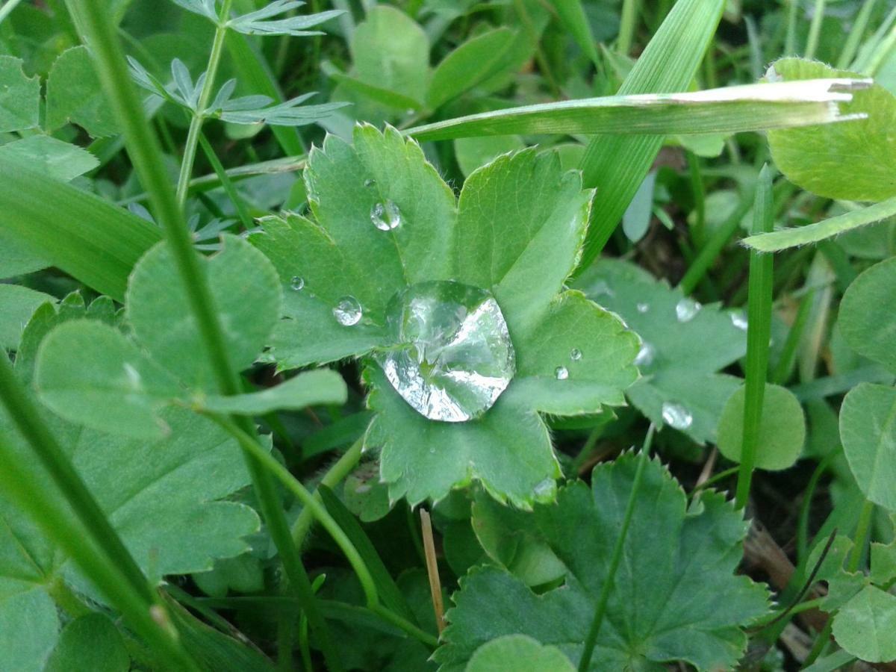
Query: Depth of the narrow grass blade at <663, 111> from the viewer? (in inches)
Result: The narrow grass blade at <663, 111> is at a depth of 5.3 inches.
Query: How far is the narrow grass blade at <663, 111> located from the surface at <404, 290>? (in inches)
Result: The direct distance between the narrow grass blade at <663, 111> and the surface at <404, 290> works out to 1.3 inches.
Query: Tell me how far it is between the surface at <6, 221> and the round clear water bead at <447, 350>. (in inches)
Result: The segment joining the surface at <6, 221> and the round clear water bead at <447, 350> has a length of 1.9 inches.
